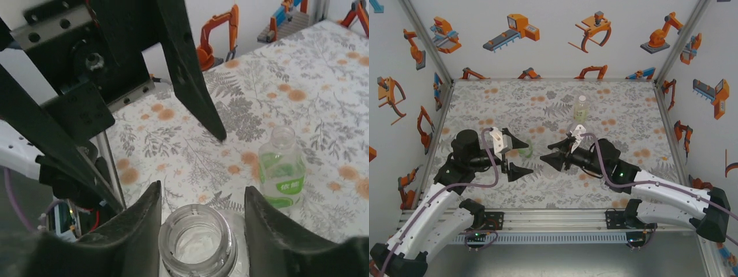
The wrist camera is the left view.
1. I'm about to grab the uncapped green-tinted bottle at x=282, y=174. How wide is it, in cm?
6.1 cm
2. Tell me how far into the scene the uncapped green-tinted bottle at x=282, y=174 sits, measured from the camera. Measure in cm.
34.1 cm
